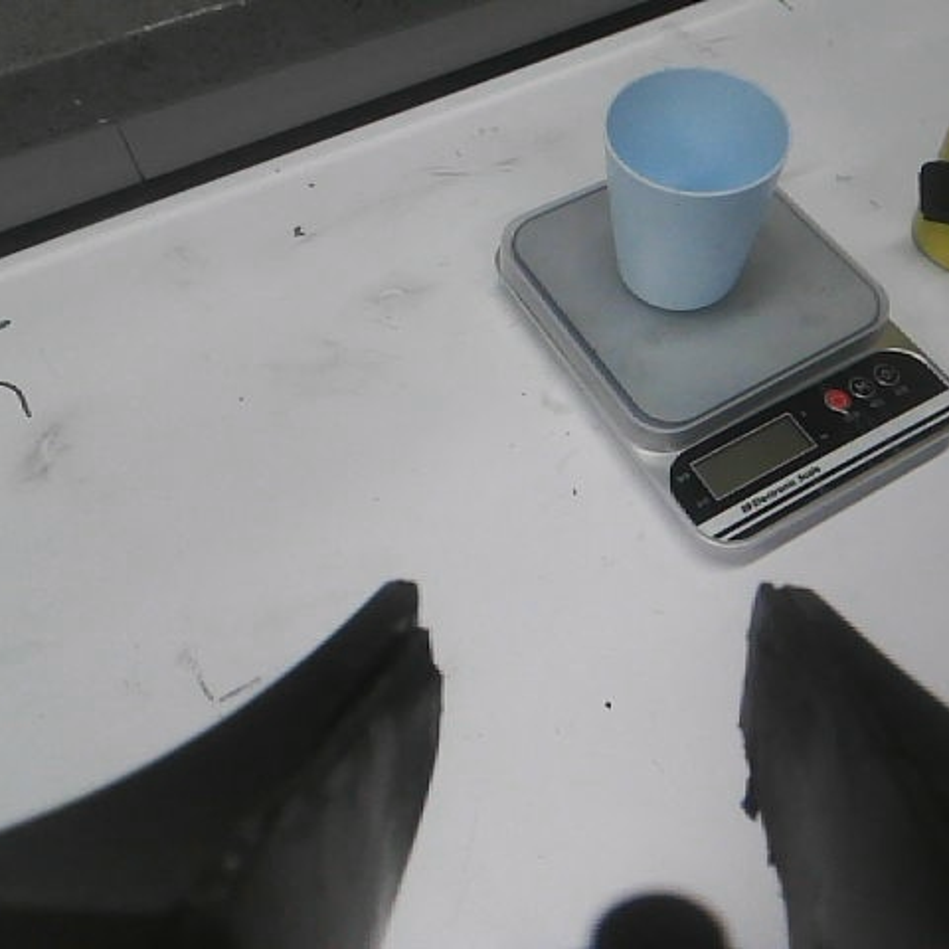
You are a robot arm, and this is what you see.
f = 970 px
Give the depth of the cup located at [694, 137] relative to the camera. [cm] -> 42.3 cm
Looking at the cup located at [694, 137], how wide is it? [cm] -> 6.5 cm
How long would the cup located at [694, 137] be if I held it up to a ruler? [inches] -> 3.9 in
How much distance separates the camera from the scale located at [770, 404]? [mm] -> 433 mm
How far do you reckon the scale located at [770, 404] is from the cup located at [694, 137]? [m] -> 0.121 m
